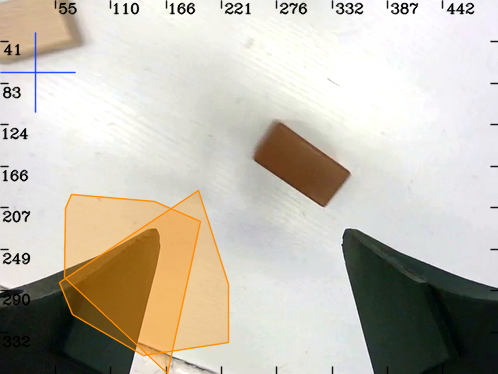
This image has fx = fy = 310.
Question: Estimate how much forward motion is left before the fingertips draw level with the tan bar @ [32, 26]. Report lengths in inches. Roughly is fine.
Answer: 5

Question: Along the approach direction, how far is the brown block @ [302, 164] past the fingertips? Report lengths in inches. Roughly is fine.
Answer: 2

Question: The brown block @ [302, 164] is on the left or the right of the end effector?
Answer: right

